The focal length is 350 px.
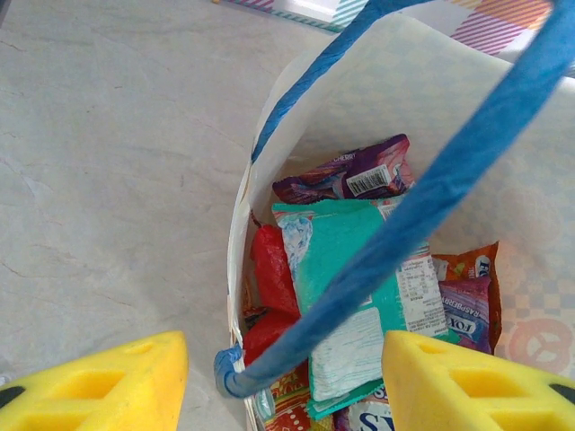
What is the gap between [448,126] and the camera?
0.831ft

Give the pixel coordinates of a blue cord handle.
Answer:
(422, 193)

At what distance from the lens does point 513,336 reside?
0.951 feet

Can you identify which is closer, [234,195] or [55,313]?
[55,313]

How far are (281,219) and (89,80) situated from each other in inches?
12.31

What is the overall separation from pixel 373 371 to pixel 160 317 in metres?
0.213

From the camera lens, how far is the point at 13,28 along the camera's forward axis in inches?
15.54

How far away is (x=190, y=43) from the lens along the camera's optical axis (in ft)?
1.461

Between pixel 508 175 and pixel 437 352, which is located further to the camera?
pixel 508 175

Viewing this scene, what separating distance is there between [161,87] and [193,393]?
1.119 ft

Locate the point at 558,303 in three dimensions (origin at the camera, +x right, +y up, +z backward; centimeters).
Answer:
(21.6, -6.8, -27.3)

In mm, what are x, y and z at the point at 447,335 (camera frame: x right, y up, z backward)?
(129, -93, -273)

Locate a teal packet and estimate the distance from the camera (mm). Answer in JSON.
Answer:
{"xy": [337, 241], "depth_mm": 246}

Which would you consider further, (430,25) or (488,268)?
(430,25)

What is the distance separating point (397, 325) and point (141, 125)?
338 mm

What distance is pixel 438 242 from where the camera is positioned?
370 millimetres

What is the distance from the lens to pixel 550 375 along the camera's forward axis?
0.218 ft

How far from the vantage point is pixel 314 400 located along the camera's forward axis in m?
0.248

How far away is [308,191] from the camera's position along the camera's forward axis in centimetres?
32.4
